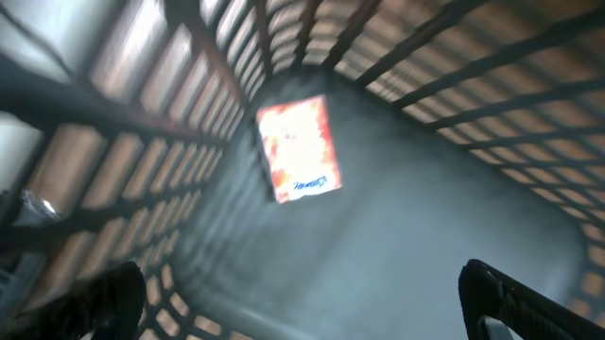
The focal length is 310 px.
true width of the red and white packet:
5.1 cm
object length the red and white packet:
7.4 cm
